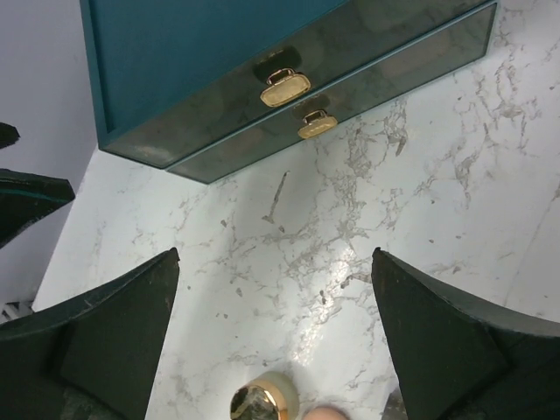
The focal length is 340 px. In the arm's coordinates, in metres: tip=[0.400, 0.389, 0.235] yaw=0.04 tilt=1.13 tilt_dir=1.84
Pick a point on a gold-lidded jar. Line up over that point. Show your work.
Gold-lidded jar: pixel (269, 397)
Spot straight below the gripper: (369, 272)
Error right in the image: about -0.092 m
Error up in the image: about -0.116 m
Image right, in the arm's axes = (cos(yaw), sin(yaw)) = (cos(0.04), sin(0.04)) = (0.999, 0.040)
Image up, in the arm's axes = (-sin(yaw), cos(yaw)) = (-0.040, 0.999)
Move = error right * image right + error up * image up = -0.092 * (0.999, 0.040) + (-0.116) * (-0.040, 0.999) = (-0.087, -0.120) m
Target = tip + move = (0.400, 0.389) + (-0.087, -0.120) = (0.313, 0.269) m
Distance to move = sqrt((-0.087)^2 + (-0.120)^2) = 0.148 m
Lined up to begin with (within 0.02 m)? 0.148 >= 0.02, so no
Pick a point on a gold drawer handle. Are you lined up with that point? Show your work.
Gold drawer handle: pixel (286, 83)
Spot straight below the gripper: (369, 272)
Error right in the image: about -0.027 m
Error up in the image: about 0.138 m
Image right, in the arm's axes = (cos(yaw), sin(yaw)) = (cos(0.04), sin(0.04)) = (0.999, 0.040)
Image up, in the arm's axes = (-sin(yaw), cos(yaw)) = (-0.040, 0.999)
Move = error right * image right + error up * image up = -0.027 * (0.999, 0.040) + 0.138 * (-0.040, 0.999) = (-0.032, 0.137) m
Target = tip + move = (0.400, 0.389) + (-0.032, 0.137) = (0.368, 0.526) m
Distance to move = sqrt((-0.032)^2 + 0.137^2) = 0.141 m
Lined up (within 0.02 m)? 0.141 >= 0.02, so no
